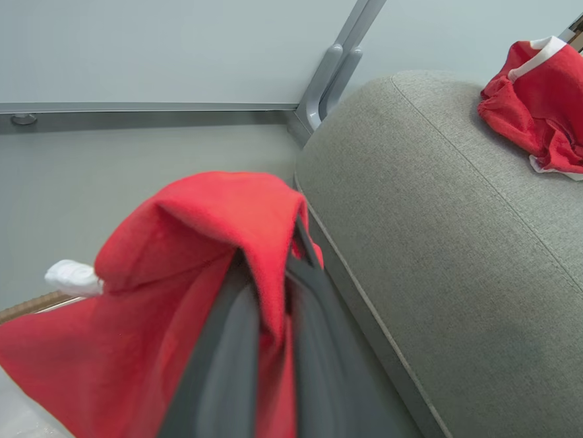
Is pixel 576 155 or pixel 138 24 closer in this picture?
pixel 576 155

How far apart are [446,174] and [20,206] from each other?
56.1cm

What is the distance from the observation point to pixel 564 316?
0.308m

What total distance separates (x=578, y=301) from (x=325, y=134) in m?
0.338

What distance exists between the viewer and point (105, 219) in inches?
18.53

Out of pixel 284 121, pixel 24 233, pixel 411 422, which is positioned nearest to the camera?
pixel 24 233

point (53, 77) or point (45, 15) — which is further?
point (53, 77)

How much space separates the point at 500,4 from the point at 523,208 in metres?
0.778

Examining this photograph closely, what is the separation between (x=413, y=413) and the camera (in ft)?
1.492

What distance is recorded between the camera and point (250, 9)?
495 millimetres

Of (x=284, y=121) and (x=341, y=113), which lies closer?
(x=341, y=113)

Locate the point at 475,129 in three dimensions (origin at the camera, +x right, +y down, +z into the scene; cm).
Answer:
(21.3, -10.4, 38.0)

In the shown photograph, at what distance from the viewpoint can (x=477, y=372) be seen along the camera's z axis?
35.7 cm

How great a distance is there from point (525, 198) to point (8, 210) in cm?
64.0

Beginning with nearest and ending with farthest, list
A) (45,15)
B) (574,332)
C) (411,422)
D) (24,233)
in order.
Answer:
1. (574,332)
2. (45,15)
3. (24,233)
4. (411,422)

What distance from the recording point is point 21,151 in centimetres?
46.5

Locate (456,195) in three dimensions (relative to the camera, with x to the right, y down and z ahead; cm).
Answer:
(17.8, -2.6, 35.8)

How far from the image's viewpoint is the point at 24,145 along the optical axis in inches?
18.66

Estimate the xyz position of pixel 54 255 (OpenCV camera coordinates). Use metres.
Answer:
(-0.321, 0.051, 0.410)

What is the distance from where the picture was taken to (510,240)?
33.2 centimetres

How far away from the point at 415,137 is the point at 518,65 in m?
0.138

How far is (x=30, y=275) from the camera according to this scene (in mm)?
386
